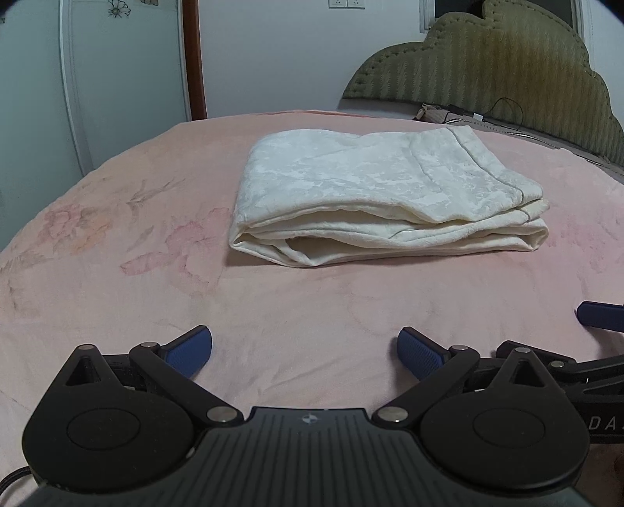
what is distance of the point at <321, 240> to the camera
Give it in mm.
It's 200 mm away.
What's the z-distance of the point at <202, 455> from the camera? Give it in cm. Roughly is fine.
Roughly 5 cm.
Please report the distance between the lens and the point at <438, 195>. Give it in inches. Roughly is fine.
Somewhere near 9 in.
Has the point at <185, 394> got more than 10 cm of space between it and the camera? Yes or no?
no
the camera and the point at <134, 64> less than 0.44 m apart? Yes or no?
no
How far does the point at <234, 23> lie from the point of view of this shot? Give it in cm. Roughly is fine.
That's 109 cm.
